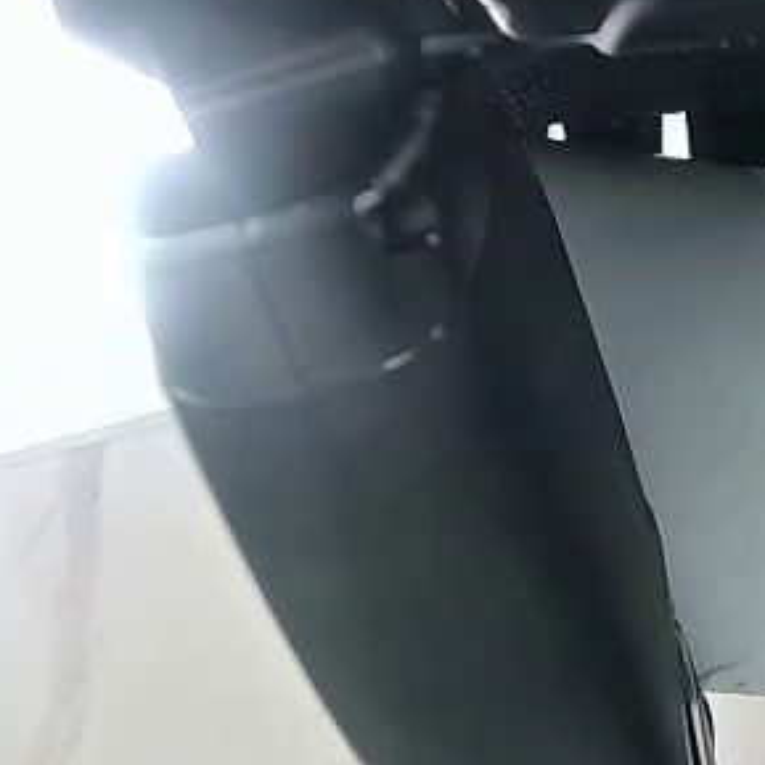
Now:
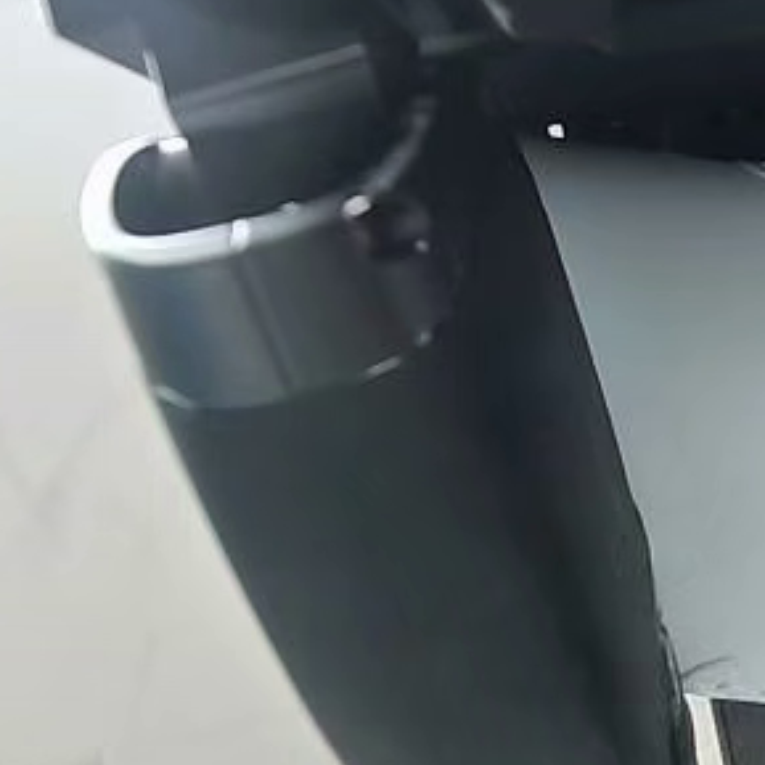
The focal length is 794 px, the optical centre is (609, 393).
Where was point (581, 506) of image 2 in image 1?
on the gripper
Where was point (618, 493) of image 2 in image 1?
on the gripper
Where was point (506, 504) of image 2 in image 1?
on the gripper
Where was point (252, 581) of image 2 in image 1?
on the gripper
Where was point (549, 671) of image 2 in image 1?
on the gripper
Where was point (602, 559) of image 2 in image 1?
on the gripper
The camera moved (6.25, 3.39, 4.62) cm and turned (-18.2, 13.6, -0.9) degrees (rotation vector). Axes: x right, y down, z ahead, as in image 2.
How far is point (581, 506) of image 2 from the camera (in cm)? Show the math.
Same point in image 1: it moves with the camera, so can't triangulate
Depth ~ 6.7 cm
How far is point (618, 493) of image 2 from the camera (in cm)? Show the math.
Same point in image 1: it moves with the camera, so can't triangulate
Depth ~ 7.3 cm
